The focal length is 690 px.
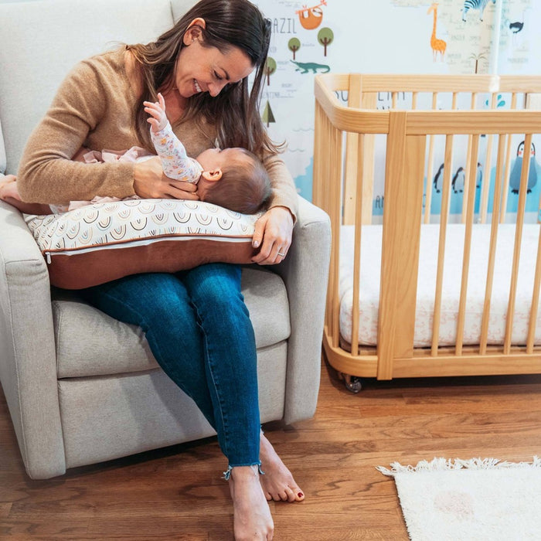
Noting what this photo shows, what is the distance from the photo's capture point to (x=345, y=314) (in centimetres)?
191

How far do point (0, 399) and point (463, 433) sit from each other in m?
1.25

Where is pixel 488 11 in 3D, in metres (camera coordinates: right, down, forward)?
(0.79, -0.95, 2.53)

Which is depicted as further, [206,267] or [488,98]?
[488,98]

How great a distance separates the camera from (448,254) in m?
2.12

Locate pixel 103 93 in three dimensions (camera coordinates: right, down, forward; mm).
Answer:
(-367, -390, 1526)

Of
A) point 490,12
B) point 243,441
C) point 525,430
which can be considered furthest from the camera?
point 490,12

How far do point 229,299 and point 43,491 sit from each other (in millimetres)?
636

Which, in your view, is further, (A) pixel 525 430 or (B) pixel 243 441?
(A) pixel 525 430

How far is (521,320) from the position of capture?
6.37 feet

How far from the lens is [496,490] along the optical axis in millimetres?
1548

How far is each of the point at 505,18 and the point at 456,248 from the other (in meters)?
0.99

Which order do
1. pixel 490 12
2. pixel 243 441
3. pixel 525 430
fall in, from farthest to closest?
pixel 490 12
pixel 525 430
pixel 243 441

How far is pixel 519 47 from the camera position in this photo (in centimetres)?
261

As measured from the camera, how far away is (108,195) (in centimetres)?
148

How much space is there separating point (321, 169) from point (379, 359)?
61 cm

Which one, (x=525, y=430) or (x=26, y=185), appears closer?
(x=26, y=185)

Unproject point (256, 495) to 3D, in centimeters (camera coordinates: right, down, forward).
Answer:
(-3, 44, 137)

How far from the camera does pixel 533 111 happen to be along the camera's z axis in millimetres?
1687

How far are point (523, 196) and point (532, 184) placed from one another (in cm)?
101

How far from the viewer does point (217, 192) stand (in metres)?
1.49

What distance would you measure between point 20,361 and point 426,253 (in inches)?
48.5

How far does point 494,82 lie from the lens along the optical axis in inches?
91.4
